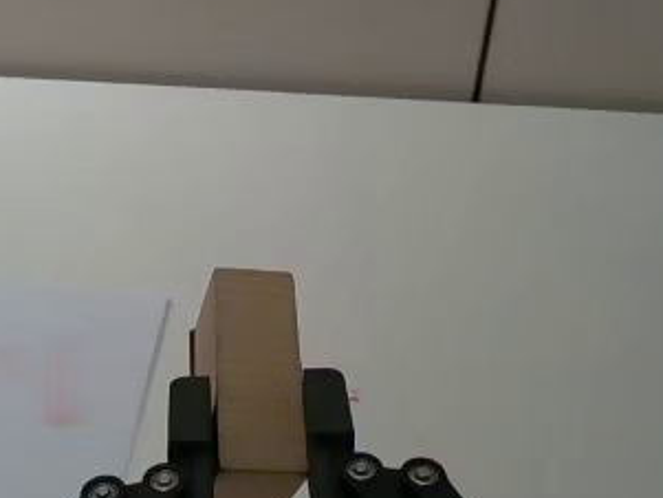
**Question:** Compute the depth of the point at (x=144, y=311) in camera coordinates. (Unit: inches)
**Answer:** The point at (x=144, y=311) sits about 14.3 in away.

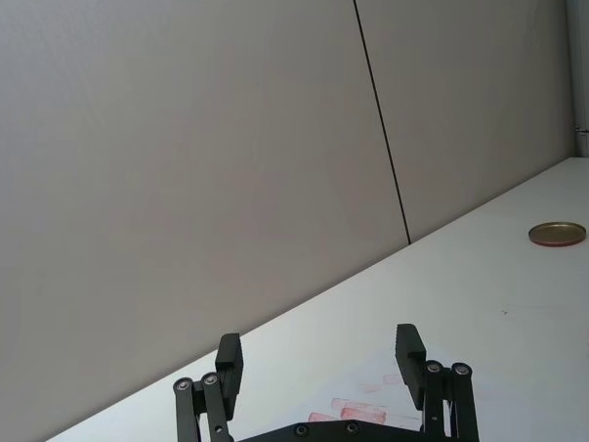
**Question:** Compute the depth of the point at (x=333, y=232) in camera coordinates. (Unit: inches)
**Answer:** The point at (x=333, y=232) sits about 21.1 in away.

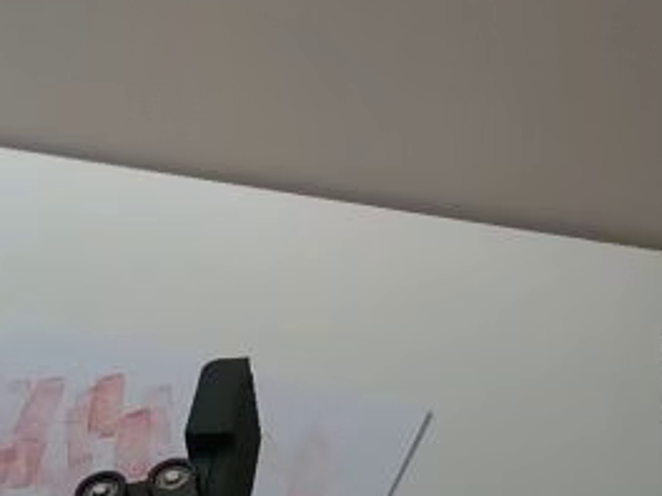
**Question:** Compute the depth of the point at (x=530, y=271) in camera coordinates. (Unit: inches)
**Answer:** The point at (x=530, y=271) sits about 20.0 in away.

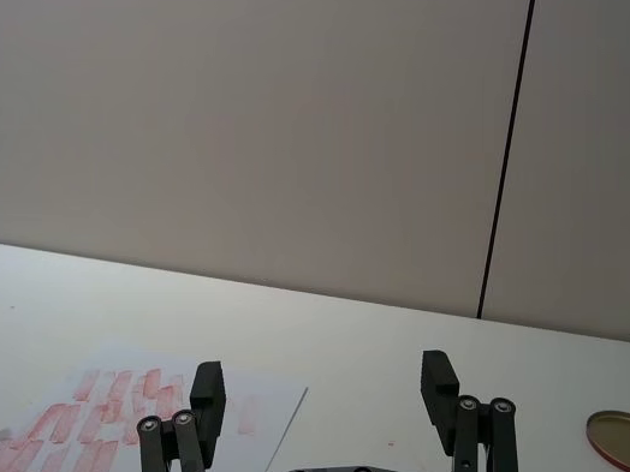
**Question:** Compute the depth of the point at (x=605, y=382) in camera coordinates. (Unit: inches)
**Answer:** The point at (x=605, y=382) sits about 16.3 in away.

